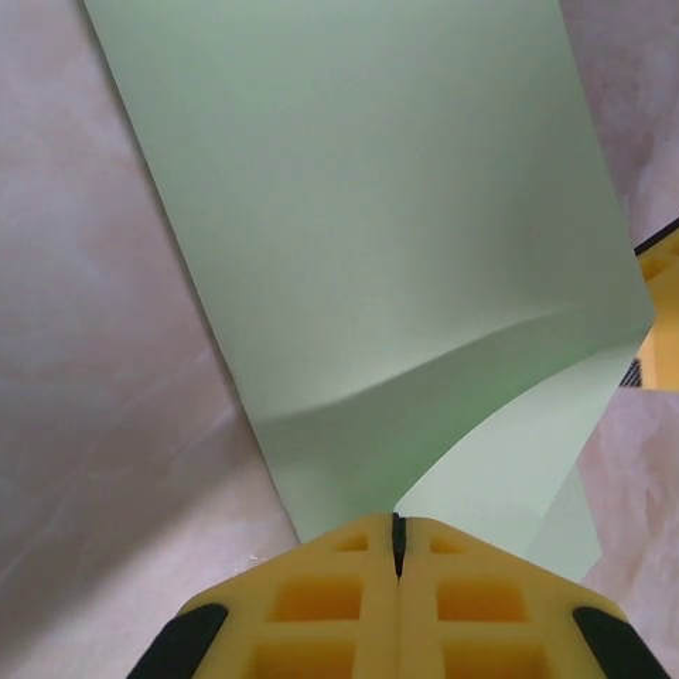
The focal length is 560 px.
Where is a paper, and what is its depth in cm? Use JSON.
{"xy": [381, 177], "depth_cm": 11.9}
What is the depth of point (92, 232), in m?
0.103
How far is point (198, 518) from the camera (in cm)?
11.2
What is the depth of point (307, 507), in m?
0.123
